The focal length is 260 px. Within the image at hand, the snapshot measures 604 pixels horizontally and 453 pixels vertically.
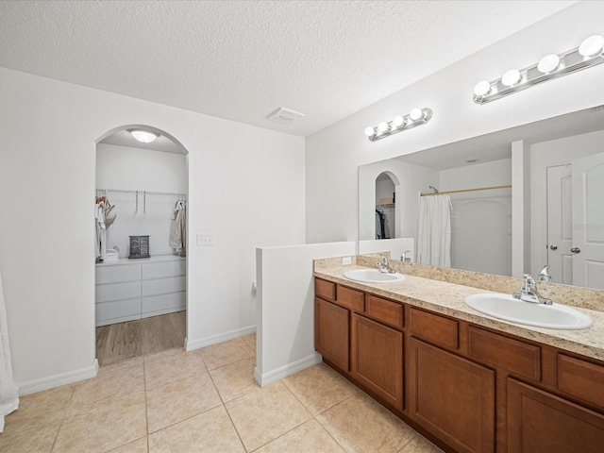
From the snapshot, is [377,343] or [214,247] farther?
[214,247]

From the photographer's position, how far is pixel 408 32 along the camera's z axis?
1.56 metres

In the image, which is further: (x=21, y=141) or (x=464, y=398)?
(x=21, y=141)

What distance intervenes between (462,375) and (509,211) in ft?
3.48

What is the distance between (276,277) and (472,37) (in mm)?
2133

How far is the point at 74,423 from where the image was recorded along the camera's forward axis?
166 cm

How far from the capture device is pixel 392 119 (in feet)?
7.56

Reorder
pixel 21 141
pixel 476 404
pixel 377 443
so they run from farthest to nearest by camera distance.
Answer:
pixel 21 141
pixel 377 443
pixel 476 404

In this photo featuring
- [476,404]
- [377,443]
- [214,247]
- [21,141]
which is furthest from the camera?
[214,247]

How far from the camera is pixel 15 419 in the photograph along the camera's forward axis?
5.53 feet

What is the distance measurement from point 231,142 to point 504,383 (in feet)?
9.62

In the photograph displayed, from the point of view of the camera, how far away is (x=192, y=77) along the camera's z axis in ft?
6.68

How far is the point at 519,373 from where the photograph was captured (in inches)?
43.1

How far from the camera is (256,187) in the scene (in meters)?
3.06

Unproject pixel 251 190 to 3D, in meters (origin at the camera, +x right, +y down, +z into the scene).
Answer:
(-0.60, -0.43, 3.03)

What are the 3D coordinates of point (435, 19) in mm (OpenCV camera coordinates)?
(766, -1188, 1466)

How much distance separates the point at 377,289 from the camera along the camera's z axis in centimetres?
175

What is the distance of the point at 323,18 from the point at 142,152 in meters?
3.55

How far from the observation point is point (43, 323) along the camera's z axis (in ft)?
6.61

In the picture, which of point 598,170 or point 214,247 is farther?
point 214,247

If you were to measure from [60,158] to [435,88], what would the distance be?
3021 mm

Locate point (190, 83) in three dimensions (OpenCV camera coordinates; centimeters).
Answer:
(-93, -118, 212)

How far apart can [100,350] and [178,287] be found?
120 cm
